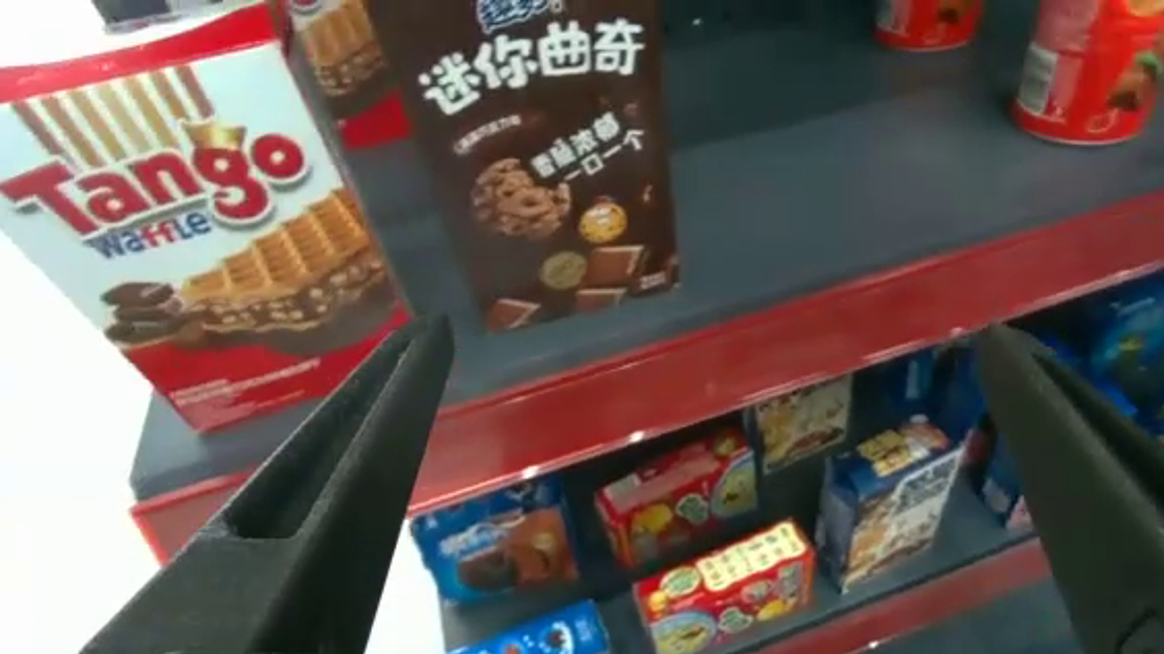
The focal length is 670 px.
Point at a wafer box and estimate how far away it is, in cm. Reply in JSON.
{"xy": [197, 207], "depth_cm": 20.7}
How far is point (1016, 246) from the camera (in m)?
0.324
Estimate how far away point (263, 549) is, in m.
0.077
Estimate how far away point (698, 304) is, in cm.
30.5
